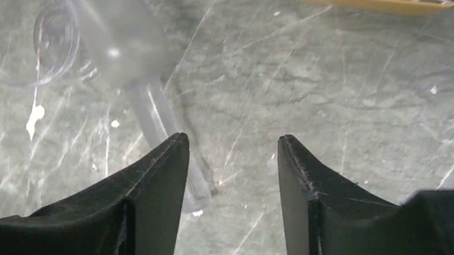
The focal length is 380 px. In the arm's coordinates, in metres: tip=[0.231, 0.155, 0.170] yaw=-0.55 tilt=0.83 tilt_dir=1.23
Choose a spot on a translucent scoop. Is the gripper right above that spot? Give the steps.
Translucent scoop: at (122, 31)
Going straight down, the gripper lands at: (283, 104)
Error right in the image ≈ -0.134 m
Error up in the image ≈ 0.060 m
Image right, in the arm's axes = (cos(yaw), sin(yaw)) = (cos(-0.55), sin(-0.55)) = (0.853, -0.523)
Image up, in the arm's axes = (-sin(yaw), cos(yaw)) = (0.523, 0.853)
Move = error right × image right + error up × image up = -0.134 × (0.853, -0.523) + 0.060 × (0.523, 0.853) = (-0.083, 0.121) m
Goal = tip + move = (0.231, 0.155) + (-0.083, 0.121) = (0.148, 0.276) m
Distance to move = √((-0.083)² + 0.121²) = 0.147 m
Lined up (within 0.02 m)? 0.147 ≥ 0.02, so no
